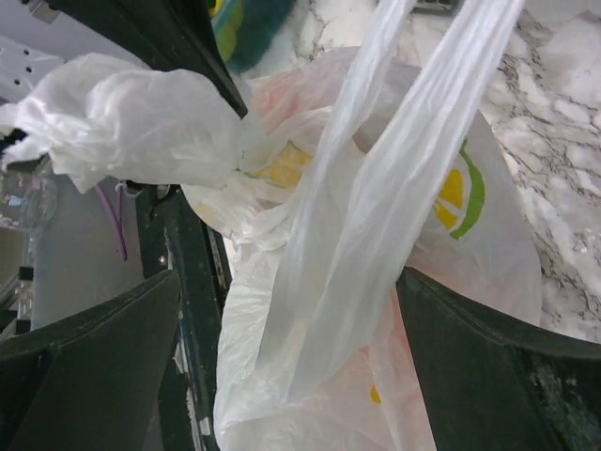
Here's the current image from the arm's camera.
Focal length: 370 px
Operator: The spot at pixel (518, 132) and the spot at pixel (225, 253): which is further from the camera?
Robot: The spot at pixel (225, 253) is farther.
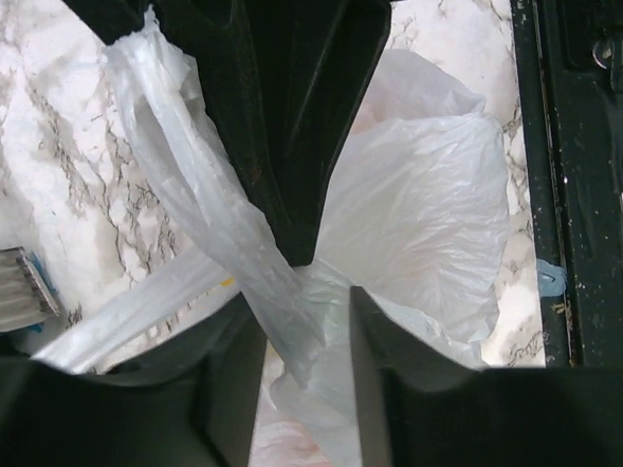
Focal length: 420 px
Operator: The spot at pixel (157, 234) and the spot at pixel (329, 128): which is further from the camera?
Robot: The spot at pixel (157, 234) is farther.
